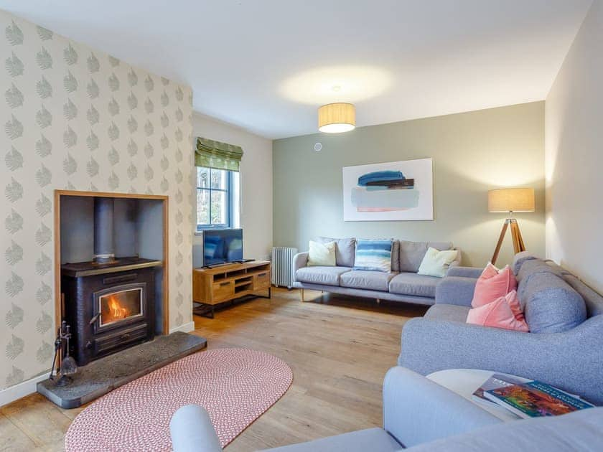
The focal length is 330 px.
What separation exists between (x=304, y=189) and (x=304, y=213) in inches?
16.2

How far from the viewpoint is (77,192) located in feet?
8.32

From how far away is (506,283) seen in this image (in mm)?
2338

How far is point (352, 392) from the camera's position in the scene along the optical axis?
7.38 feet

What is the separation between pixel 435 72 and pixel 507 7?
947mm

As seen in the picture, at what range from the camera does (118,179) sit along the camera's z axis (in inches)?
111

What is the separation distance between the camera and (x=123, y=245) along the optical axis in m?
3.32

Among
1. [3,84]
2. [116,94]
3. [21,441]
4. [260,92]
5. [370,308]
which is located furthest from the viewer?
[370,308]

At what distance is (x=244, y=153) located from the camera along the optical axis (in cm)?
520

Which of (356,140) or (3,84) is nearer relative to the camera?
(3,84)

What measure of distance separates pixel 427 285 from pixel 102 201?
3400 mm

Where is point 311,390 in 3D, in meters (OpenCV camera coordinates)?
(0.07, 1.15, 2.28)

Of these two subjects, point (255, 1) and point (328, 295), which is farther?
point (328, 295)

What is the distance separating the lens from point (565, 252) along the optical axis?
285 cm

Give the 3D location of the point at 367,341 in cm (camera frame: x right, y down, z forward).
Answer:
(64, 112, 315)

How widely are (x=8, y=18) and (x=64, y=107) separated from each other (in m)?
0.58

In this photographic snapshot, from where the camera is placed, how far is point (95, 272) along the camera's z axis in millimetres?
2596

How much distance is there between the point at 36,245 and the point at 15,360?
772 mm

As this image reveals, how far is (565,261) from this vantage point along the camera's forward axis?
2.84m

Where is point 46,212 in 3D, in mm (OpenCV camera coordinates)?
(-1829, -100, 2348)

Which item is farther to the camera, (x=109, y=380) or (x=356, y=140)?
(x=356, y=140)

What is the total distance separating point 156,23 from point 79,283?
6.56 feet

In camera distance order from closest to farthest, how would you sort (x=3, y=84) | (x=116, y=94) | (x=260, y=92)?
(x=3, y=84)
(x=116, y=94)
(x=260, y=92)
